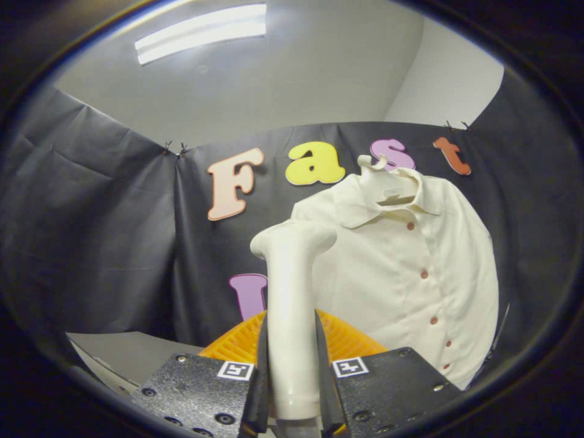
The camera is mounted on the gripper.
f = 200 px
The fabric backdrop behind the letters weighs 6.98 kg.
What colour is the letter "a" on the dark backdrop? The letter "a" is yellow.
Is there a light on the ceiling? Yes, there is.
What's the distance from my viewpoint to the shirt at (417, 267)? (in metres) 0.274 m.
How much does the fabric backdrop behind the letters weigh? 6.98 kg
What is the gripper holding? A smooth white object with a flared top.
